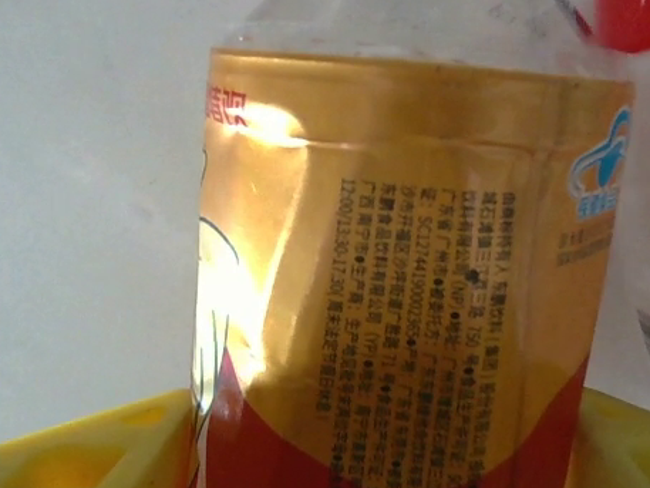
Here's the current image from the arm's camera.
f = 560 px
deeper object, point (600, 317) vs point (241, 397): point (600, 317)
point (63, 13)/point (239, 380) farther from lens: point (63, 13)
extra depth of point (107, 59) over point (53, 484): 4.5 cm
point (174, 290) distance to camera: 13.6 cm
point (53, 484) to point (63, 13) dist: 9.4 cm
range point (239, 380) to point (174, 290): 7.0 cm
